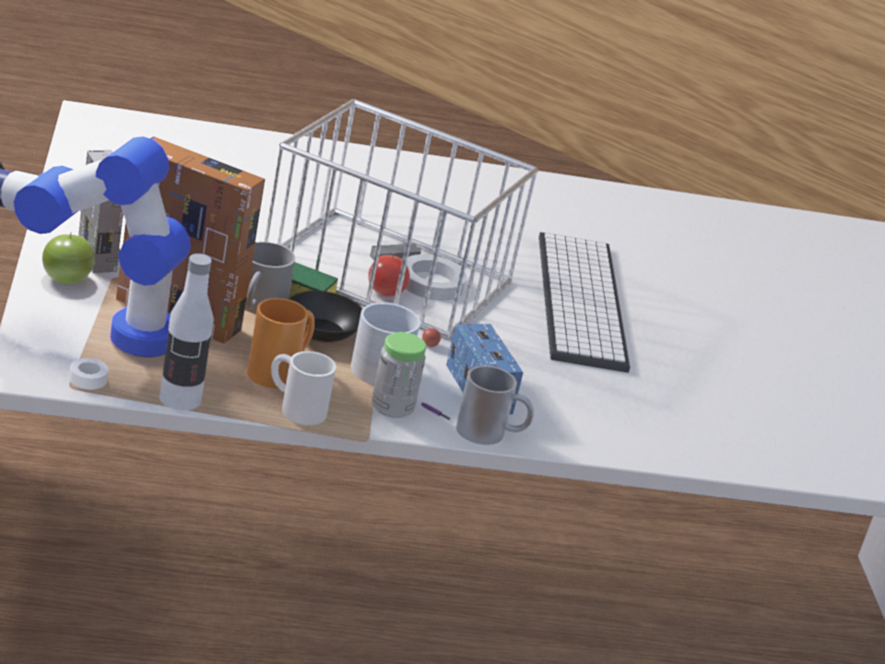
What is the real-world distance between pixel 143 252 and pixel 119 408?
228 mm

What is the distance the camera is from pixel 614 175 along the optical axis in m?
5.693

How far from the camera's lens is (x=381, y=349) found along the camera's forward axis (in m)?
2.754

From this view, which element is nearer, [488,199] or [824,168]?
[488,199]

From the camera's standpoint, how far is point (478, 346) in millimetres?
2794

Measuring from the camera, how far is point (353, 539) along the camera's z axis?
3.833m

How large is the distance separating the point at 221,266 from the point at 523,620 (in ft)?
4.176

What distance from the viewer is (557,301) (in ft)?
10.164

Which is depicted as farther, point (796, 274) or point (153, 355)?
point (796, 274)

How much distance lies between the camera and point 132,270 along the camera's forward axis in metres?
2.669

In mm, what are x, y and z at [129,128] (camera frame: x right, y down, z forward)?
(-578, -375, 3396)

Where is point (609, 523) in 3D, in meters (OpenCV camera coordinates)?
(0.369, 0.422, 4.062)

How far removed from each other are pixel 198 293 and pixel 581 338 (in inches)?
28.55

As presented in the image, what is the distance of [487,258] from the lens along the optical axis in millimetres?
2975

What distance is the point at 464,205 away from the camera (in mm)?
3388

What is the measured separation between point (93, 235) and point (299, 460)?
4.097ft

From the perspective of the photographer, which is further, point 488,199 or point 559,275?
point 488,199

